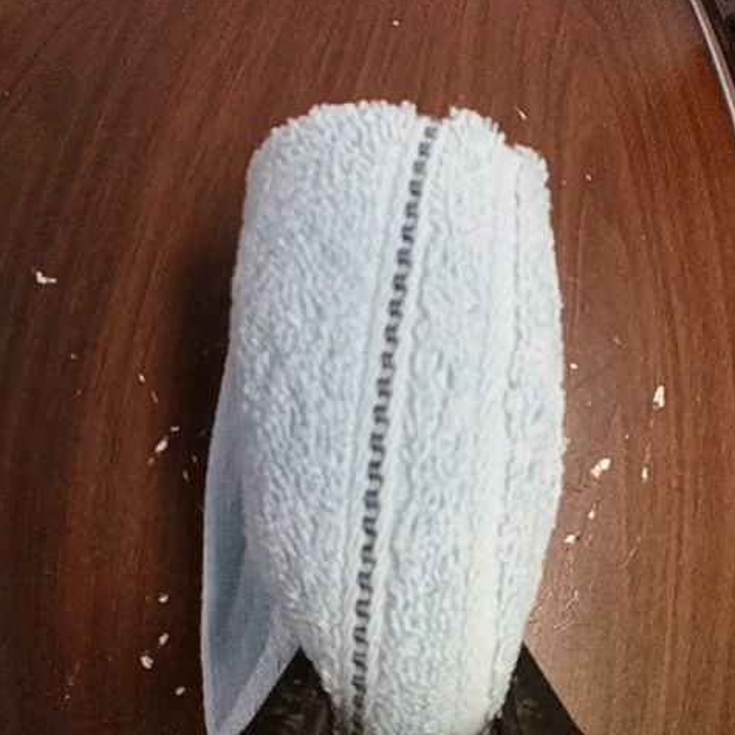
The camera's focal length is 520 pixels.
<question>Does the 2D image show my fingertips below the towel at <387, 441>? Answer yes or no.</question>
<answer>Yes.</answer>
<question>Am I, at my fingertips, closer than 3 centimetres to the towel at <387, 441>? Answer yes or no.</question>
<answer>No.</answer>
